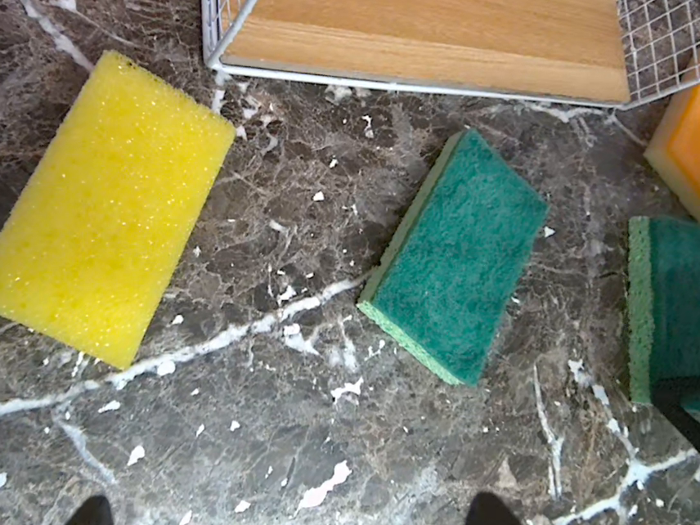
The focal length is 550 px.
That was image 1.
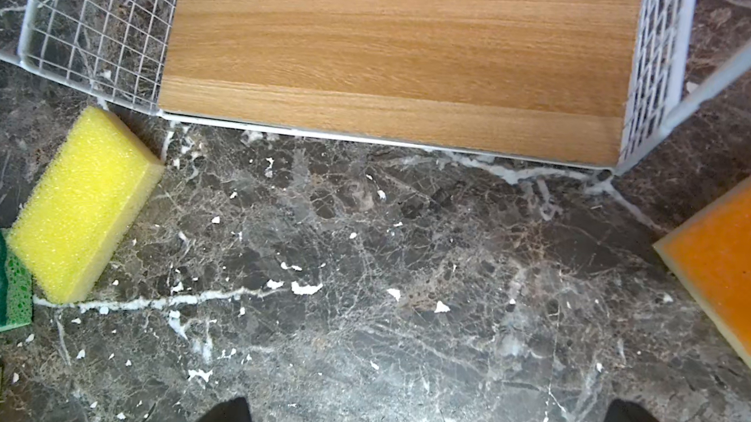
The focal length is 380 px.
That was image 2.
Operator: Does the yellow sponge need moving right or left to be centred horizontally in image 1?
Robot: right
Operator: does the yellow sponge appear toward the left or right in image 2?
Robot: left
